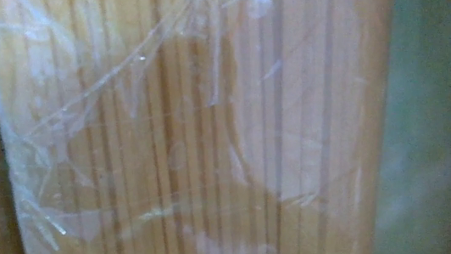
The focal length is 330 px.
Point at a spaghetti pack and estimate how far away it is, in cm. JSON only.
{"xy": [194, 185], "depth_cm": 6.6}
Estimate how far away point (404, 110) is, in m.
0.078
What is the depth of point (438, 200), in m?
0.081
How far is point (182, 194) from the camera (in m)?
0.066
